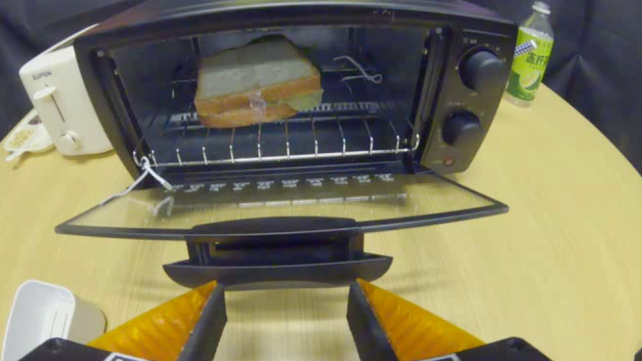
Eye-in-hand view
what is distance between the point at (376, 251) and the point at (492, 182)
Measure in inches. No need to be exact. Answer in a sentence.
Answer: Taking depth into account, the point at (376, 251) and the point at (492, 182) are 6 in apart.
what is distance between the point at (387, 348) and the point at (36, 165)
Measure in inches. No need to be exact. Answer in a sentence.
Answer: Taking depth into account, the point at (387, 348) and the point at (36, 165) are 19 in apart.
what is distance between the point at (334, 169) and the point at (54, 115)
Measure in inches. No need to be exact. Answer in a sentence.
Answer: Taking depth into account, the point at (334, 169) and the point at (54, 115) are 13 in apart.
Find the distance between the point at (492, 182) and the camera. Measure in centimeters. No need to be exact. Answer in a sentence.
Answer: The z-distance from the camera to the point at (492, 182) is 29 cm.
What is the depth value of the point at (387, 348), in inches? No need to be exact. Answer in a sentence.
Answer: The distance from the camera to the point at (387, 348) is 4 in.
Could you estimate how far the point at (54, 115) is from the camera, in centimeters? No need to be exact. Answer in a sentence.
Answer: Relative to the camera, the point at (54, 115) sits at a depth of 25 cm.
